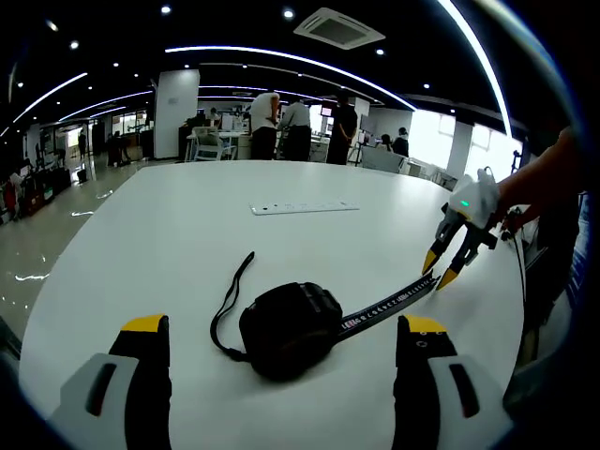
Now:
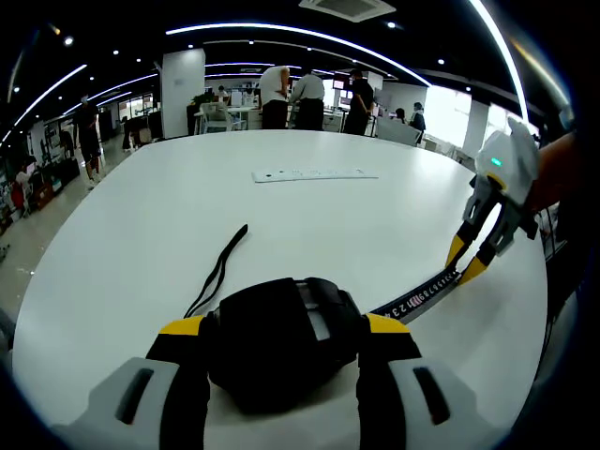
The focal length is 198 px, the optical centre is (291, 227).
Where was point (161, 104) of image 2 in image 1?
[154, 123]
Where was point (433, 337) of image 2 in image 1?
hidden
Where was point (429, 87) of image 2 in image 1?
[415, 111]
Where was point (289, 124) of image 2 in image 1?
[277, 150]
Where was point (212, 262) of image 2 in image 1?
[227, 280]
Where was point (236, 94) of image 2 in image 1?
[227, 117]
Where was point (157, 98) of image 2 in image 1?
[150, 116]
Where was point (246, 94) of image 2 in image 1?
[236, 117]
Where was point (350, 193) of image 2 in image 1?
[335, 224]
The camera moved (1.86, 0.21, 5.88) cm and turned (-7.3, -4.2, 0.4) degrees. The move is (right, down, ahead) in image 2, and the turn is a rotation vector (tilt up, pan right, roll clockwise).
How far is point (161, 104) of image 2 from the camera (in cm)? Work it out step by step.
Match in image 1: (154, 123)
Lens distortion: too large to triangulate
Estimated depth: about 346.5 cm
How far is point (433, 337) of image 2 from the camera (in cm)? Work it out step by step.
Match in image 1: hidden, so can't triangulate
Estimated depth: about 13.0 cm
